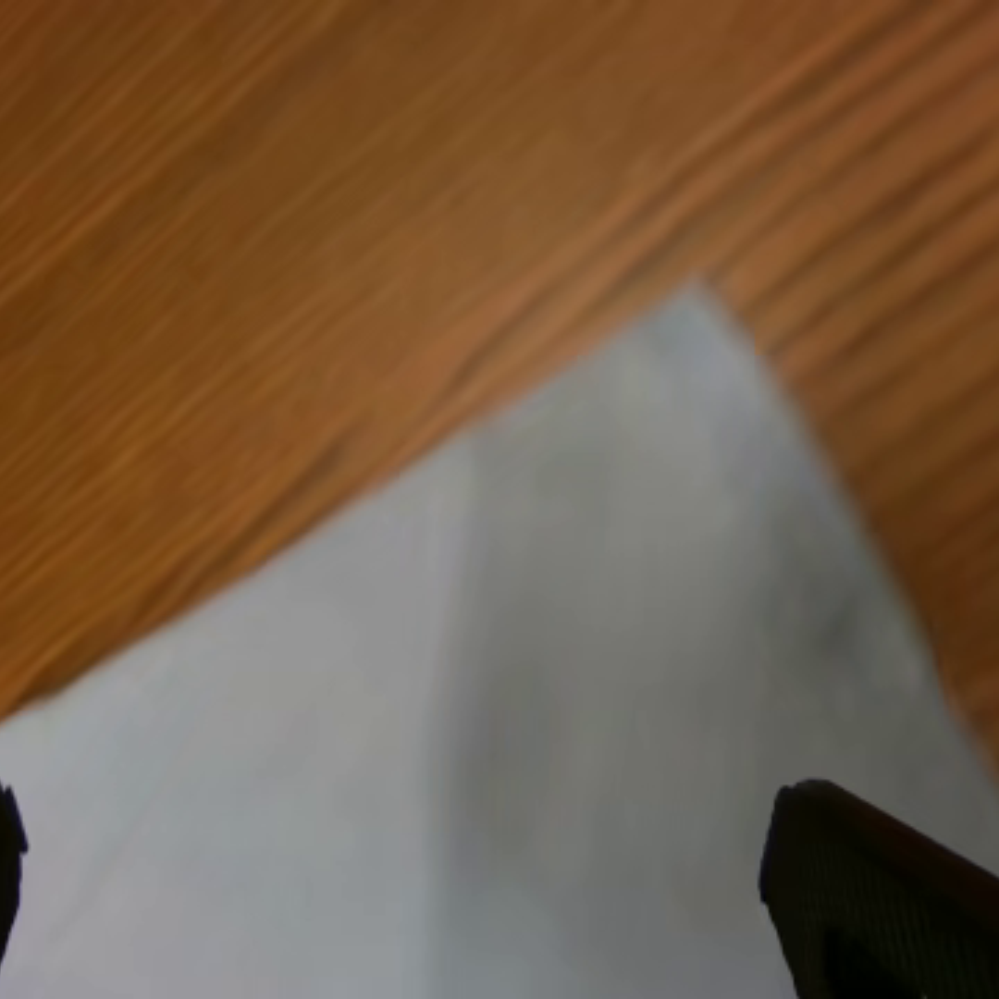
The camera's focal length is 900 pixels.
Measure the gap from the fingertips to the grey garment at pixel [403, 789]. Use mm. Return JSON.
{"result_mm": 130}
